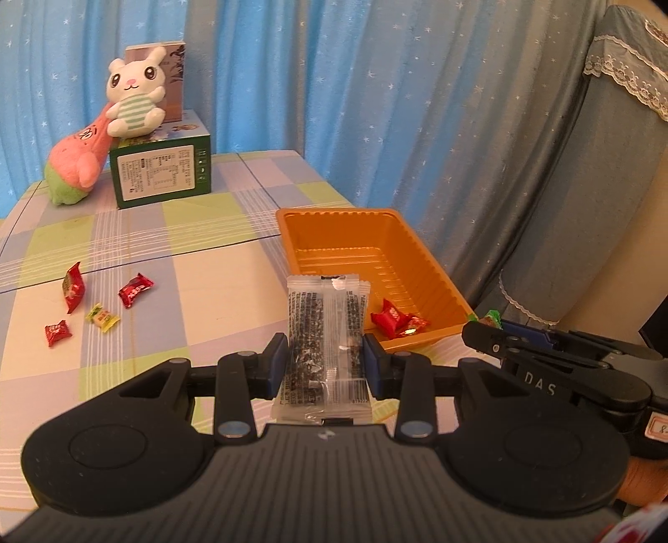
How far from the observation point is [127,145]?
18.10 inches

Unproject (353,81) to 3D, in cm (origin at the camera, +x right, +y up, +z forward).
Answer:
(8.4, 55.0, 82.7)

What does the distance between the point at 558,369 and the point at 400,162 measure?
1.02 meters

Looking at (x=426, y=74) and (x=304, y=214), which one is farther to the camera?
(x=426, y=74)

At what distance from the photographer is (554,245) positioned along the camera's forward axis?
93.3 cm

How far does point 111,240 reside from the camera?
44.3 centimetres

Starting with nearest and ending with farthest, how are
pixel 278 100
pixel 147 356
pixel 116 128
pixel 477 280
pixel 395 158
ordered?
pixel 147 356, pixel 116 128, pixel 278 100, pixel 395 158, pixel 477 280

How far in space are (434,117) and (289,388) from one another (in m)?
1.04

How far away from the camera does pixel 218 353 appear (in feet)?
1.12

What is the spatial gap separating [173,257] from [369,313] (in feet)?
1.01

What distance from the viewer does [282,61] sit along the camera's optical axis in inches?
28.48

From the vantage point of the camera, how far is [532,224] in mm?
1057

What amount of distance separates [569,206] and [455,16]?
0.74 m

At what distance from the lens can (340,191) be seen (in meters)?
1.07

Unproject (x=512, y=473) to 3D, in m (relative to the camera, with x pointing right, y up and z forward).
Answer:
(0.035, -0.039, 0.041)

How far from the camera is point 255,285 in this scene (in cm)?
43.8

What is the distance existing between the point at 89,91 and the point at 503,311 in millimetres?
1733

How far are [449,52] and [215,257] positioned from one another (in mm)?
923

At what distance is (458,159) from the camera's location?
3.403 ft

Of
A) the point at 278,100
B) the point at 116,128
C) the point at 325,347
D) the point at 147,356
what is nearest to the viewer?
the point at 325,347

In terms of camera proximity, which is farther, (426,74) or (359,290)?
(426,74)

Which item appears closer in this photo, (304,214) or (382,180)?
(304,214)

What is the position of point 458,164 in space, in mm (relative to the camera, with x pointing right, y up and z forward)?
(495, 371, 1047)
